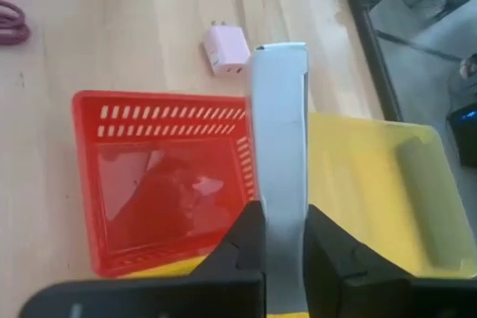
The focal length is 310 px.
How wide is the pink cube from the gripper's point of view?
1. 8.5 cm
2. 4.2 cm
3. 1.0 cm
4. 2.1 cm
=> 2
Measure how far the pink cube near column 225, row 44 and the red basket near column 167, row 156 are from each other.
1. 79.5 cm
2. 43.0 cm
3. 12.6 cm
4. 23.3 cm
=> 3
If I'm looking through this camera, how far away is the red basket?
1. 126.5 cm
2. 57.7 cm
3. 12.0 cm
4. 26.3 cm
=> 4
